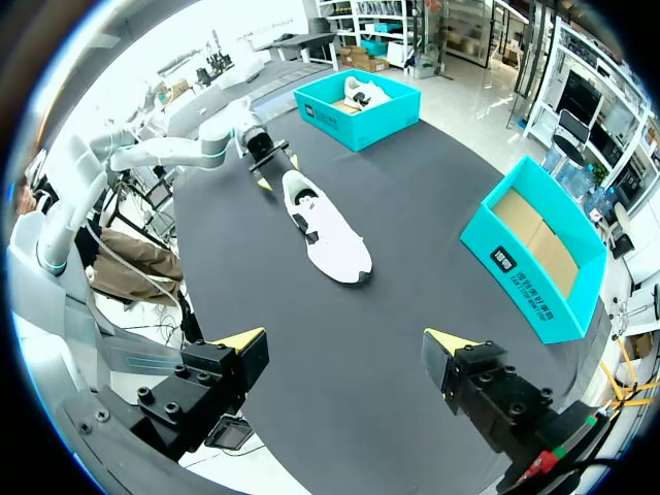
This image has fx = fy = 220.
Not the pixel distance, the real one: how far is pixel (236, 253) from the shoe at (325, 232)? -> Approx. 26.9 centimetres.
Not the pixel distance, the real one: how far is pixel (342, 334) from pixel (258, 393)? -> Approx. 24.3 centimetres.
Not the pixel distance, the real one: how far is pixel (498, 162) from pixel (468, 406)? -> Approx. 220.8 centimetres.
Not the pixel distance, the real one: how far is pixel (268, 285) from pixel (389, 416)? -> Approx. 39.4 centimetres.
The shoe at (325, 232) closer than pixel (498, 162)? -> Yep.
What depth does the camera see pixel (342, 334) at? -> Approx. 41.8 centimetres.
